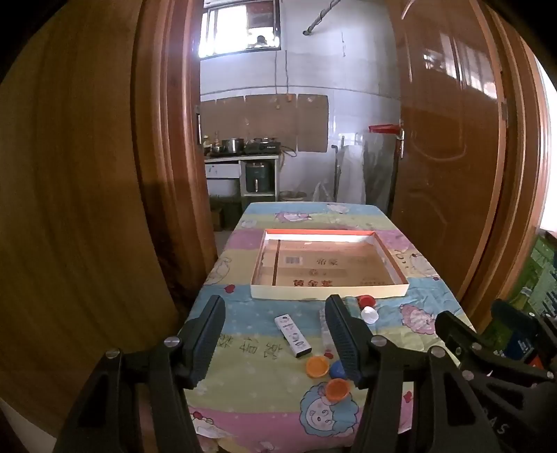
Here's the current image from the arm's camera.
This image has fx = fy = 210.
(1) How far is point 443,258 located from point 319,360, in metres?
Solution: 0.768 metres
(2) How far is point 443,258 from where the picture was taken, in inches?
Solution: 26.8 inches
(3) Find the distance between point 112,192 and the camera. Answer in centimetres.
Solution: 18.3 centimetres
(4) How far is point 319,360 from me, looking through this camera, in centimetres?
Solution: 25.2 centimetres
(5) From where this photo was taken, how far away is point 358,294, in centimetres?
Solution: 35.8 centimetres
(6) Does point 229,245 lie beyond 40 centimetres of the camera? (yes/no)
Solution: Yes
